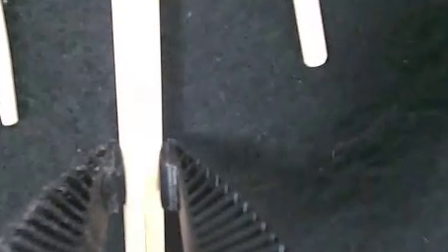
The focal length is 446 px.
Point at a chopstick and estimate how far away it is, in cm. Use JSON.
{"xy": [135, 14], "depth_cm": 12.1}
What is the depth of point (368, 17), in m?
0.126
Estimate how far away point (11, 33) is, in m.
0.121
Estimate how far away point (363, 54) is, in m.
0.129
